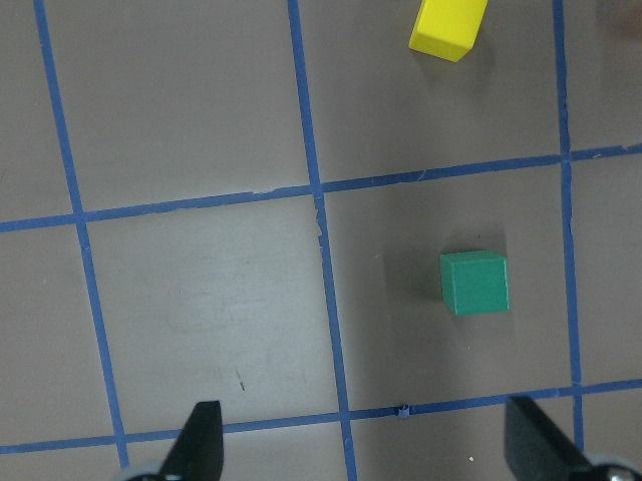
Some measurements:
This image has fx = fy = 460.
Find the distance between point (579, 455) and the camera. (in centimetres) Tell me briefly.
The camera is separated from point (579, 455) by 11.1cm.
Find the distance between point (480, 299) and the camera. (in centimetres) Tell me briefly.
The camera is separated from point (480, 299) by 41.9cm.
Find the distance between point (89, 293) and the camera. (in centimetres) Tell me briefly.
The camera is separated from point (89, 293) by 47.5cm.
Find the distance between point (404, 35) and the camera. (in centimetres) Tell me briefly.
The camera is separated from point (404, 35) by 43.6cm.
